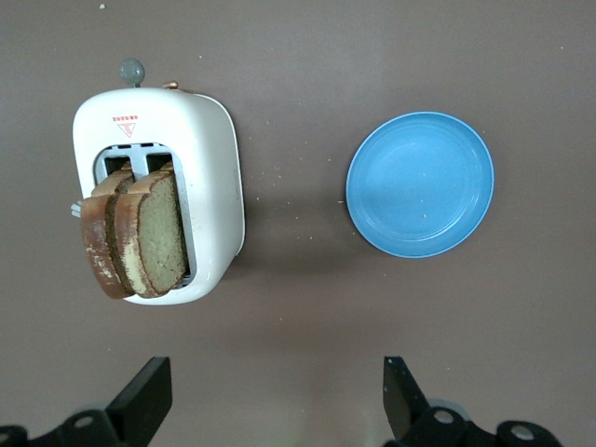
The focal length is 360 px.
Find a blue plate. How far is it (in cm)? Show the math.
Pixel: (421, 176)
Edges: (366, 238), (473, 131)
Apparent size = sqrt((473 - 366)^2 + (238 - 131)^2) = 151 px
Actual size ≈ 19.8 cm
Depth = focal length * actual size / apparent size = 360 * 19.8 / 151 = 47.2 cm
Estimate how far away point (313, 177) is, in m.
0.505
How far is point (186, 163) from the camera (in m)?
0.343
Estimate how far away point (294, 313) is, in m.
0.564
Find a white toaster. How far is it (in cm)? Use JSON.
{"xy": [143, 126], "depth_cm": 33.3}
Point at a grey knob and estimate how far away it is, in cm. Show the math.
Pixel: (131, 67)
Edges: (132, 59), (132, 86)
Apparent size = 86 - 59 = 27 px
Actual size ≈ 2.5 cm
Depth = focal length * actual size / apparent size = 360 * 2.5 / 27 = 33.3 cm
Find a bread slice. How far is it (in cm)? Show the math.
Pixel: (147, 225)
Edges: (141, 179), (158, 295)
Apparent size = sqrt((158 - 141)^2 + (295 - 179)^2) = 117 px
Actual size ≈ 10.5 cm
Depth = focal length * actual size / apparent size = 360 * 10.5 / 117 = 32.3 cm
